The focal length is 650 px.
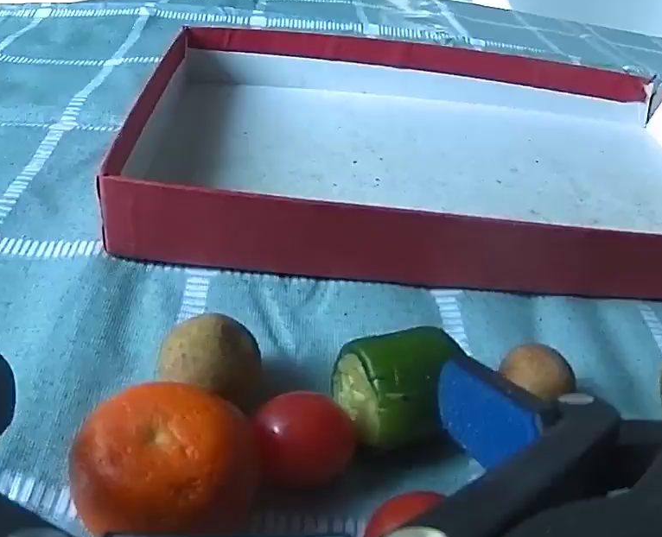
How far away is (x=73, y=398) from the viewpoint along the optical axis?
0.17m

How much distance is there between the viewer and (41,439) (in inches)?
6.26

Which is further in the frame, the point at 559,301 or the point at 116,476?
the point at 559,301

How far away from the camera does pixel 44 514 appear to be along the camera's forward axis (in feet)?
0.46

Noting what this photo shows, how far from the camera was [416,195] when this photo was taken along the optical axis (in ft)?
0.94

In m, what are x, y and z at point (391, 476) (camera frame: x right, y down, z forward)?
(0.018, 0.057, 0.170)

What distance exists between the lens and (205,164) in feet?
0.94

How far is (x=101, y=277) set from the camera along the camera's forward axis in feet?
0.71

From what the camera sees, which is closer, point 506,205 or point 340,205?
point 340,205

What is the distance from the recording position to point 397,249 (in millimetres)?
223

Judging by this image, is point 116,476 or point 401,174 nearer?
point 116,476

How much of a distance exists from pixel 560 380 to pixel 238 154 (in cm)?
18.5

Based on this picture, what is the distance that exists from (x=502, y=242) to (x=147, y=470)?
0.476ft

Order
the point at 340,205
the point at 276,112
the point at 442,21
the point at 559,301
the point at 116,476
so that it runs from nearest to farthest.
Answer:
the point at 116,476, the point at 340,205, the point at 559,301, the point at 276,112, the point at 442,21

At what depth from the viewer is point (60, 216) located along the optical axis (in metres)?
0.24

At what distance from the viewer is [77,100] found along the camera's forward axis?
0.33m

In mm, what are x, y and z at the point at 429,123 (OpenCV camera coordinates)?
(56, -79, 351)

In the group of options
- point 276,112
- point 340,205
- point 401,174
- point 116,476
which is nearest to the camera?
point 116,476

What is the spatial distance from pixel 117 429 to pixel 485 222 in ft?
0.45

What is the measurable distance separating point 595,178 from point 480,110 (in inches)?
3.39

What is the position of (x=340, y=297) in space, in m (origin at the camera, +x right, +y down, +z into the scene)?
(0.003, 0.010, 0.227)

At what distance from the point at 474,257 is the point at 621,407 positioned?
0.07 metres

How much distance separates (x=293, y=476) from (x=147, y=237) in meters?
0.11
